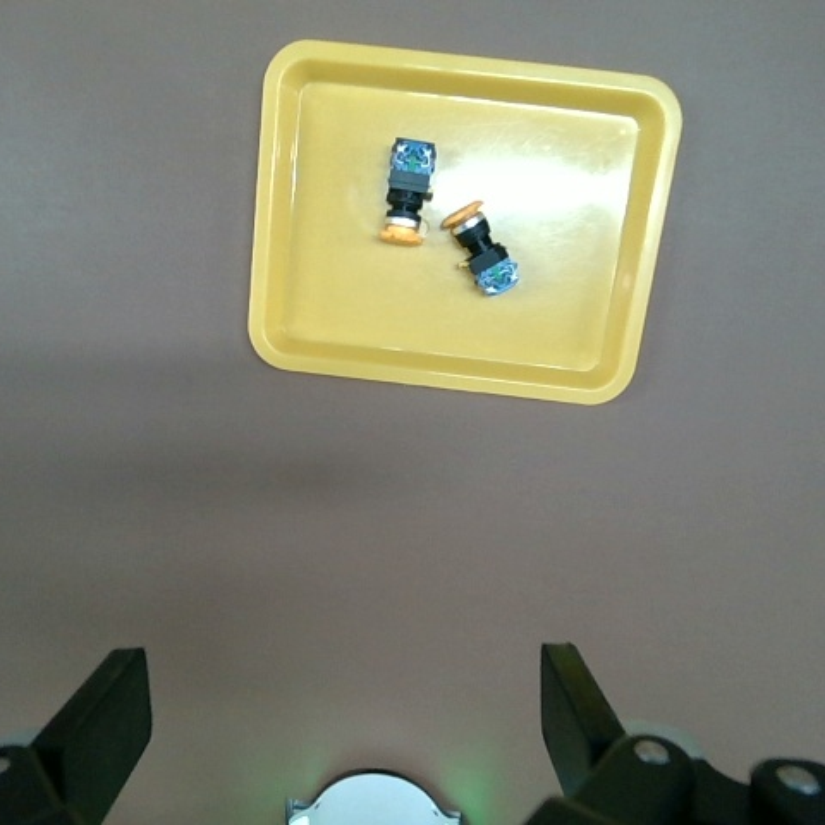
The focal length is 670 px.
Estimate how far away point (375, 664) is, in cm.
66.8
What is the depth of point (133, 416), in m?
0.62
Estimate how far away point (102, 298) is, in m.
0.60
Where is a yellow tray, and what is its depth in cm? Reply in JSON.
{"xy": [566, 150], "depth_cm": 55.0}
